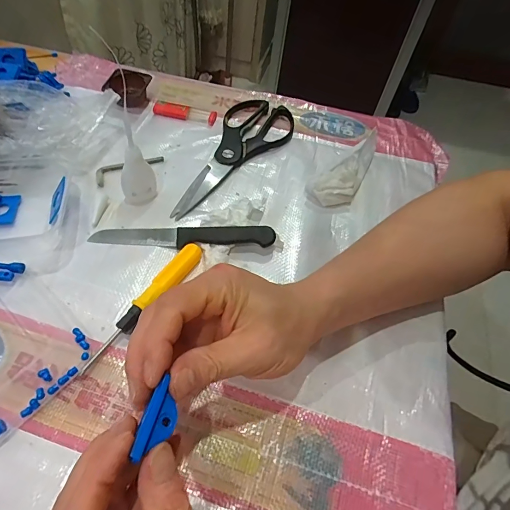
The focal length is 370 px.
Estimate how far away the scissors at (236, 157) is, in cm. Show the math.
Edges: (171, 213), (294, 124)
Real span parallel to the image plane ≈ 17.8 cm
Span in pixels = √((294 - 171)² + (213 - 124)²) = 152 px
Distance = focal length · real span / span in pixels = 370 · 17.8 / 152 = 43.3 cm
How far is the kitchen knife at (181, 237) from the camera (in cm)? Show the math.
Edges: (88, 241), (275, 236)
Real span parallel to the image plane ≈ 18.0 cm
Span in pixels = √((275 - 88)² + (241 - 236)²) = 187 px
Distance = focal length · real span / span in pixels = 370 · 18.0 / 187 = 35.6 cm
